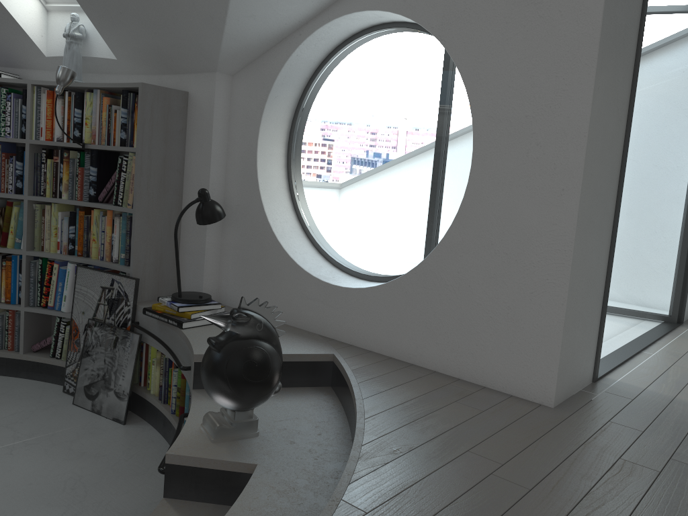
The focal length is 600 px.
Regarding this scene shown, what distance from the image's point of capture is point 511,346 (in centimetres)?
264

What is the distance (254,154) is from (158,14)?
0.95m

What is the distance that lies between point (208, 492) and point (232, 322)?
24.8 inches

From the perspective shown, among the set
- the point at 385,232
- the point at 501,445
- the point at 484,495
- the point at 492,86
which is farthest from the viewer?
the point at 385,232

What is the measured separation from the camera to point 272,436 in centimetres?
242

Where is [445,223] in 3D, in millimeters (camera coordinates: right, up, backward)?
(6768, 1113, -39598)

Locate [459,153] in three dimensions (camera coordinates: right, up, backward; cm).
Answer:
(763, 570, -3920)

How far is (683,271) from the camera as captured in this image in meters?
4.47

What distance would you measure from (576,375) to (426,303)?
0.75 meters

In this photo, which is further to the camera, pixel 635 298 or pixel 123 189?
pixel 635 298

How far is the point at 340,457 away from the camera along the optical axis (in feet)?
7.51

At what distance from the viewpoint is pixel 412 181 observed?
2316 cm

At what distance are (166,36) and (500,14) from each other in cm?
200

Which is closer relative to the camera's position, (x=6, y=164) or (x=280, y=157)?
(x=280, y=157)

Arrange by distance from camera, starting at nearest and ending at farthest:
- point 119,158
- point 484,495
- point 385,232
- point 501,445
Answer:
point 484,495 < point 501,445 < point 119,158 < point 385,232

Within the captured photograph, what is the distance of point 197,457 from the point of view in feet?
7.20

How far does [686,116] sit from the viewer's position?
2356 cm

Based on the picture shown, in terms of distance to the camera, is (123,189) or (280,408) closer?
(280,408)

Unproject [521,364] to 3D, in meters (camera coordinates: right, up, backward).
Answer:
(0.78, -0.55, -2.61)

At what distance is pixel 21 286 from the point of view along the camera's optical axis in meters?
4.11

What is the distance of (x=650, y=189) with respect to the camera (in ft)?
79.7

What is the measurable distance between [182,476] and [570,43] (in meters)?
2.29

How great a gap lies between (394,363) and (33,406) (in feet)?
7.74
